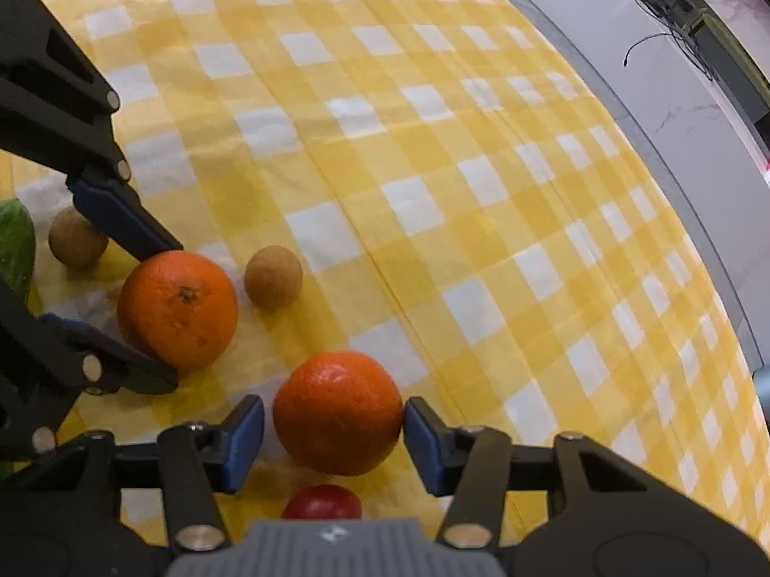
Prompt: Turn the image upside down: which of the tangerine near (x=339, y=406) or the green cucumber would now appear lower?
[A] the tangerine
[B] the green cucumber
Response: B

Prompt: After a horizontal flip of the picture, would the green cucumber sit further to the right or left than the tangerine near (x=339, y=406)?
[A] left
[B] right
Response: B

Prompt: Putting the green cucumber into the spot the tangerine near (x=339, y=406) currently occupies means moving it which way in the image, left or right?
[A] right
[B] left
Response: A

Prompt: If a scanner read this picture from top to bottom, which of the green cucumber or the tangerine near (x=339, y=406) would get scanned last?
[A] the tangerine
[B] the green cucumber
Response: A

